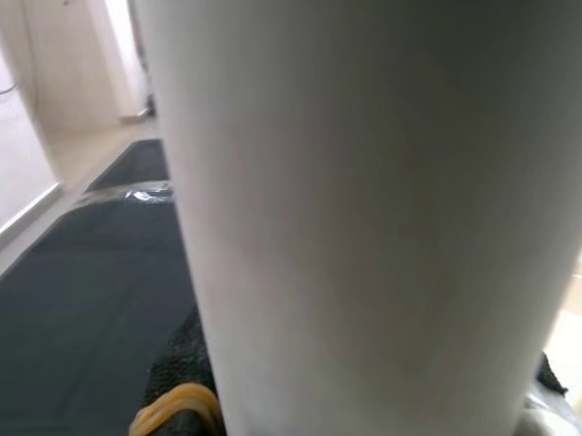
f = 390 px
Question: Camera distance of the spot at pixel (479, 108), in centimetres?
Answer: about 4 centimetres

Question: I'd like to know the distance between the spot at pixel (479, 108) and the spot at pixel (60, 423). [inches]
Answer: about 13 inches

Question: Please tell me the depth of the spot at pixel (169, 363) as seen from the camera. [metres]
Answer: about 0.07 metres

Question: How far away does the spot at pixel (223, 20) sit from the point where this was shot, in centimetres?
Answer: about 4 centimetres

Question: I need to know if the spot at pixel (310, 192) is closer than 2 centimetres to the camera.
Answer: no

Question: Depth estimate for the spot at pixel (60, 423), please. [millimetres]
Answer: about 280 millimetres

